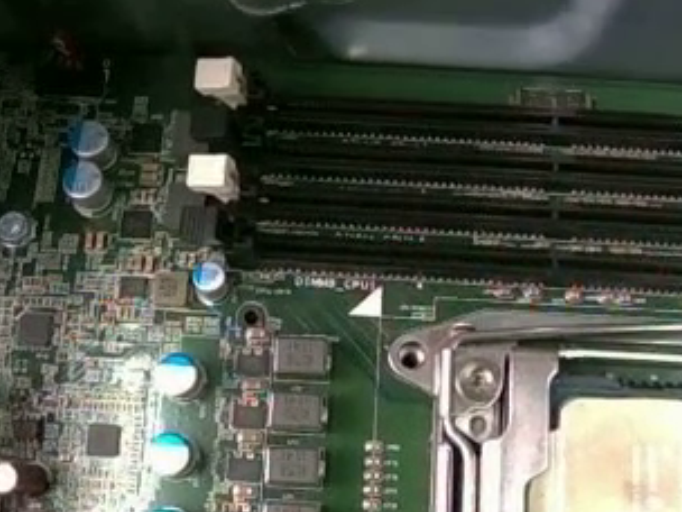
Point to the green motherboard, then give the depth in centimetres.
[306, 434], 17.0 centimetres
